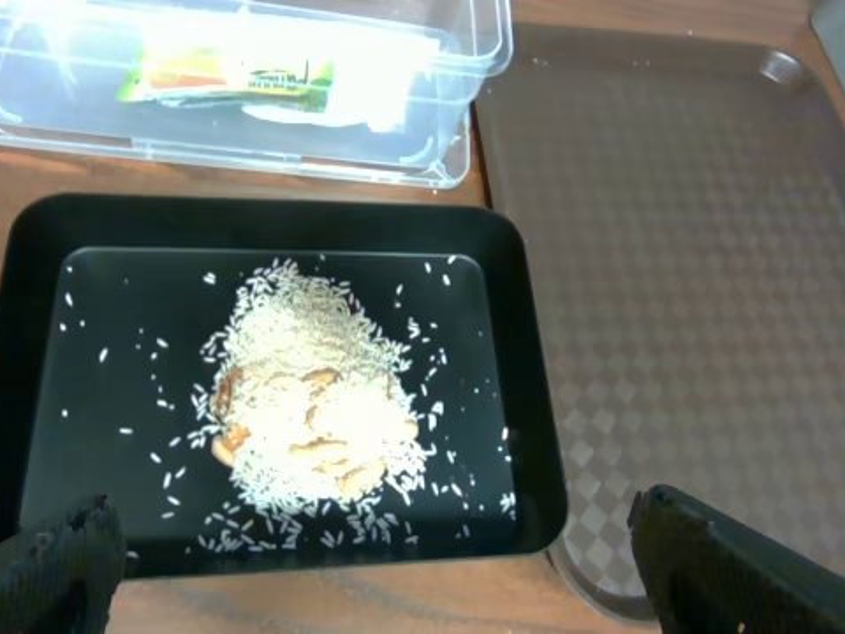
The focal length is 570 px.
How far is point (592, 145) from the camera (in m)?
0.411
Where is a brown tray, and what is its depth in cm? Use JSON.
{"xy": [733, 302], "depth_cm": 37.6}
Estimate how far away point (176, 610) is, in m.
0.265
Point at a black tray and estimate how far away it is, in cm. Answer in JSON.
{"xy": [124, 252], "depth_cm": 32.7}
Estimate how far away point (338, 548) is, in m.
0.282
